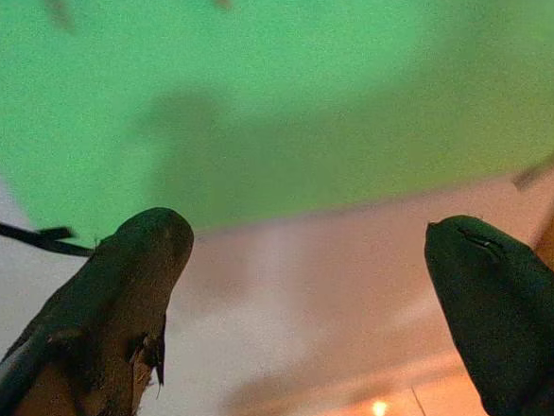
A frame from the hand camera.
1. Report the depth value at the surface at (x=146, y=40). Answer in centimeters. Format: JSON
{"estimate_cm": 22.6}
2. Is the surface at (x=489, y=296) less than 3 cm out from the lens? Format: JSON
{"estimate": false}
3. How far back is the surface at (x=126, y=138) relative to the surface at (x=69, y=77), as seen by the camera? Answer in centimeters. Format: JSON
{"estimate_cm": 3.8}
